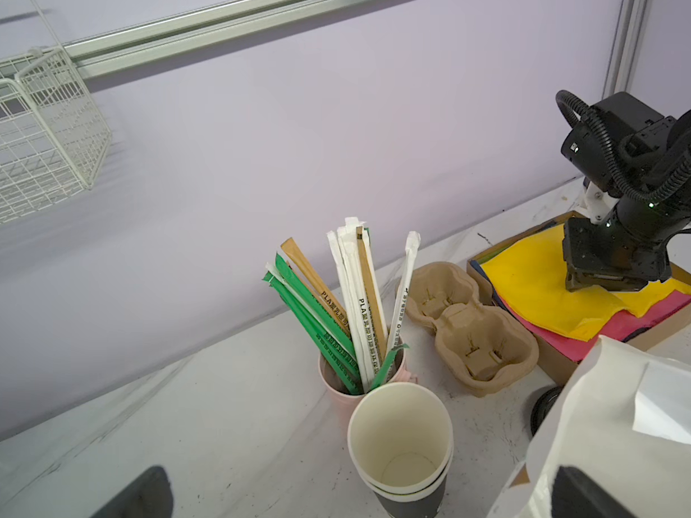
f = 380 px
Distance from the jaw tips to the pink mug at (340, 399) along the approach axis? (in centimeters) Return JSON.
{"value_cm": 21.6}
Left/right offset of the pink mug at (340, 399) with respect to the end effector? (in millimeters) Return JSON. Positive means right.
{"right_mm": -26}
